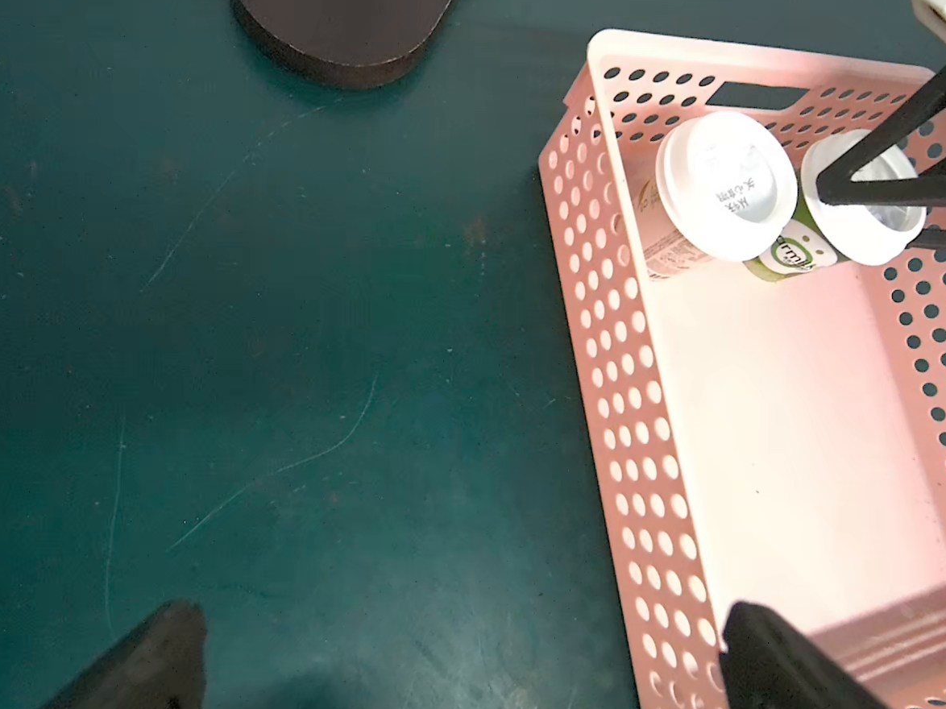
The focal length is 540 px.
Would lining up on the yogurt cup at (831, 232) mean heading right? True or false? True.
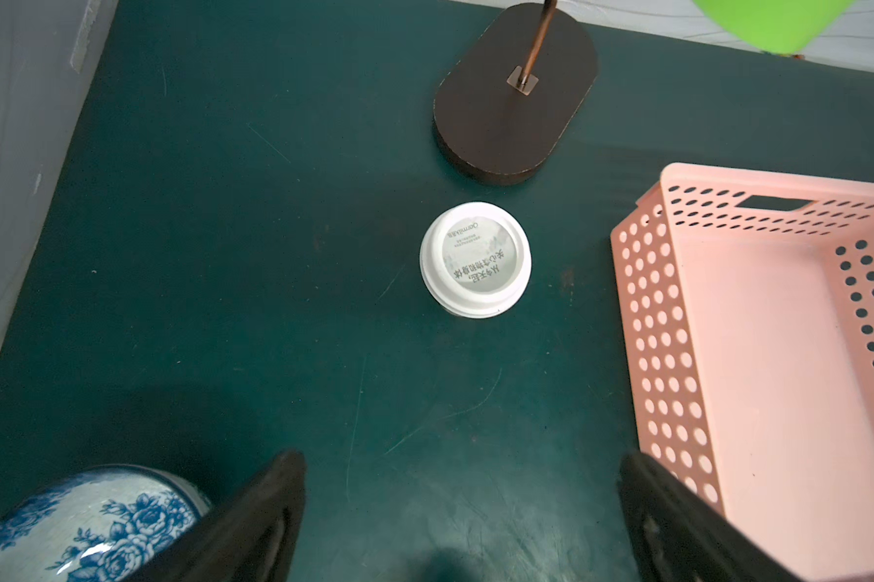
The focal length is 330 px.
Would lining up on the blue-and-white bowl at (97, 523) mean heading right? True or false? False.
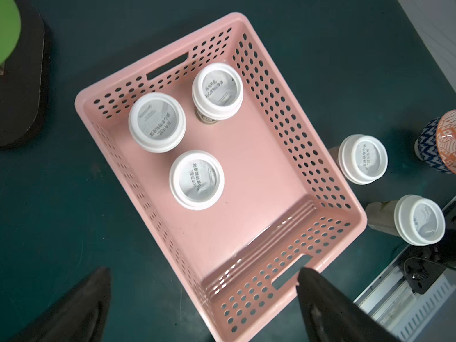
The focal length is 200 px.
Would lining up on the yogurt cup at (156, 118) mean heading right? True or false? False.
